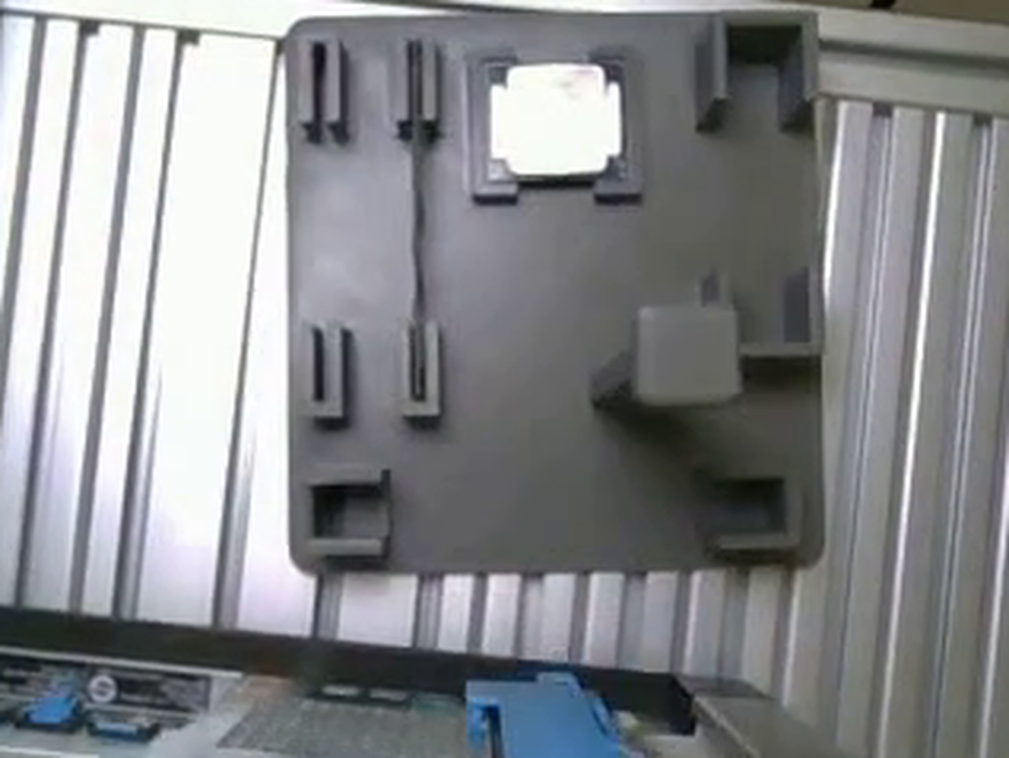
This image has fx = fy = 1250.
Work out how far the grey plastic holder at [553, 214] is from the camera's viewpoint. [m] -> About 0.485m
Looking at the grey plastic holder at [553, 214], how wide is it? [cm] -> About 19.8cm
